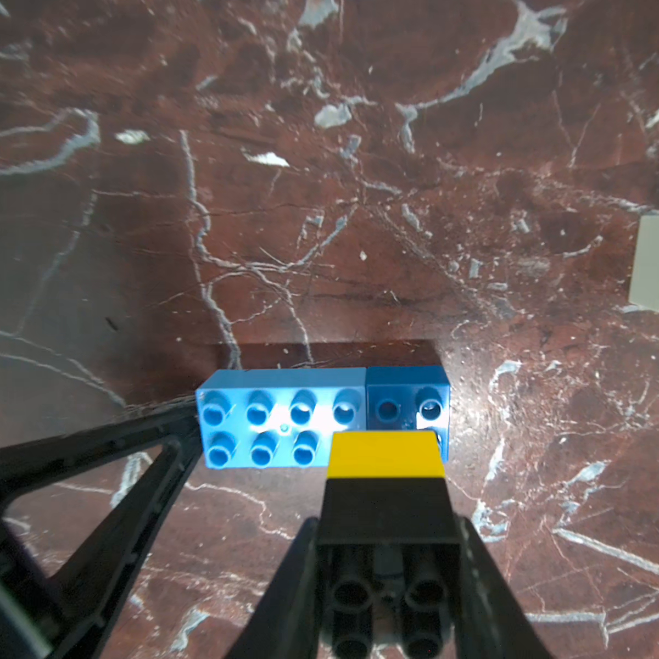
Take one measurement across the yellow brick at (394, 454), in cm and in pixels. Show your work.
True size ≈ 3.2 cm
Opposite edges: (330, 455), (440, 454)
Size in the image = √((440 - 330)² + (455 - 454)²) = 110 px
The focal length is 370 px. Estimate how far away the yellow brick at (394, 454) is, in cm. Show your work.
Depth = focal length × true size / size in the image = 370 × 3.2 / 110 = 10.8 cm
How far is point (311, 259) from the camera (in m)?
0.146
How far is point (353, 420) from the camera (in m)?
0.140
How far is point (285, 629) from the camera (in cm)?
6.2
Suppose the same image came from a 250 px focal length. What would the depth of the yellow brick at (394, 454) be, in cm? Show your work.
Depth = focal length × true size / size in the image = 250 × 3.2 / 110 = 7.3 cm
